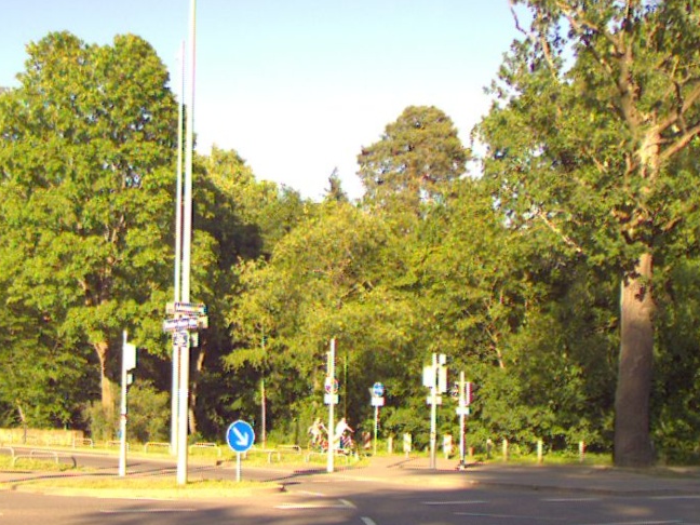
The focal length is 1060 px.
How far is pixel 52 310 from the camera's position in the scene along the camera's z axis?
53748 millimetres

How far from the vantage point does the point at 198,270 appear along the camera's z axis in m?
54.9

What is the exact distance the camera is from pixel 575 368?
47.9 metres

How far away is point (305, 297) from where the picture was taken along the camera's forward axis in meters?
52.9

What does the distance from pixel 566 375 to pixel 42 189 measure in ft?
84.4

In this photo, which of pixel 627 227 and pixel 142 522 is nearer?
pixel 142 522

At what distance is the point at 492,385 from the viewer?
52322 mm

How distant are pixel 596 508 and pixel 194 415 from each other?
186ft

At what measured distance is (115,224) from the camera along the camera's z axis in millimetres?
55590

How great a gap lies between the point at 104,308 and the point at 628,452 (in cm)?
2781

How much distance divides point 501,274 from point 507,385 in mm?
9790

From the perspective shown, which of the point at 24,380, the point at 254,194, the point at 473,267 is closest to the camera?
the point at 473,267

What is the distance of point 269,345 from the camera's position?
184 feet

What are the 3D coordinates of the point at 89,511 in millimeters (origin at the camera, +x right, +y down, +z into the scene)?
(-3121, 2874, 12378)

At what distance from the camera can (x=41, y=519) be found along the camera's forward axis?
1152 cm

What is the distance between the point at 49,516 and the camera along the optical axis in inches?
460

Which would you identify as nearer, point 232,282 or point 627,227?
point 627,227

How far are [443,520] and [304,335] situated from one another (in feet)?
132

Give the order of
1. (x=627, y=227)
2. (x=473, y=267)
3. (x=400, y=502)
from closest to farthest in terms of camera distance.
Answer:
(x=400, y=502) < (x=627, y=227) < (x=473, y=267)

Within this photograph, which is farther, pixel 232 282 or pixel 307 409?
pixel 232 282

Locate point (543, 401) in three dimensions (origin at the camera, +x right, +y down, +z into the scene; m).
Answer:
(8.14, 5.83, 48.42)

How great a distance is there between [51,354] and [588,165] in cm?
3481

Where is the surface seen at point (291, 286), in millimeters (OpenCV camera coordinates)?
(-3042, 1117, 53652)
